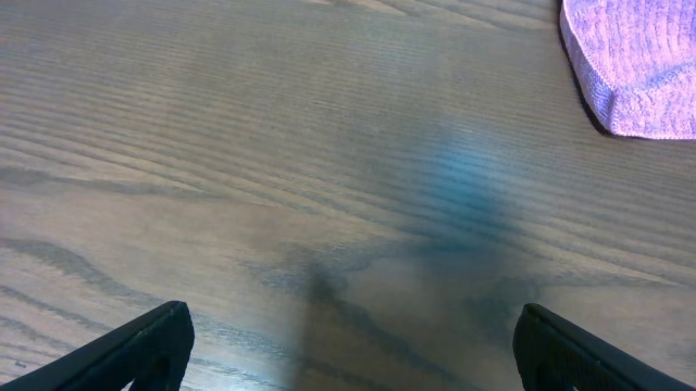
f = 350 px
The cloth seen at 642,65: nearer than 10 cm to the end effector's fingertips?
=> No.
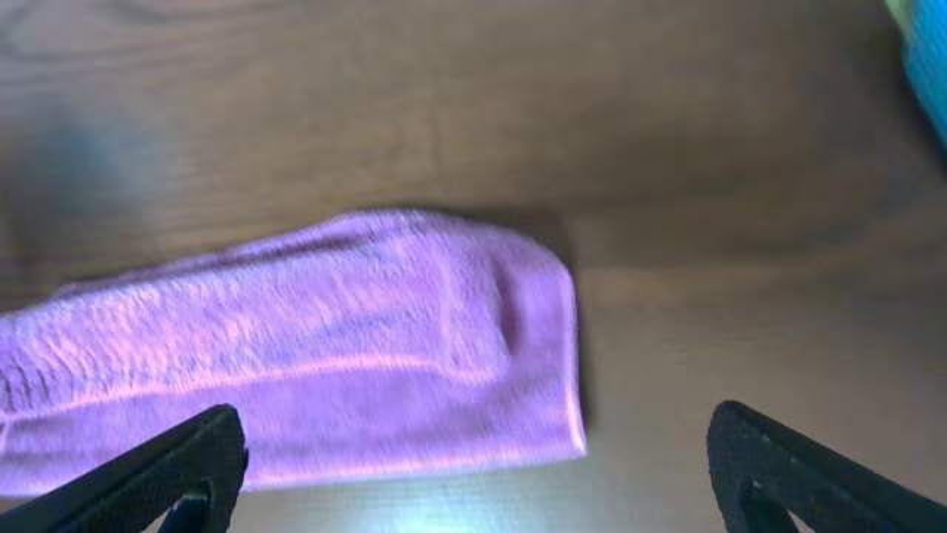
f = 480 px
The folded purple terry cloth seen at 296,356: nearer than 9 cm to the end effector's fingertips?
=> No.
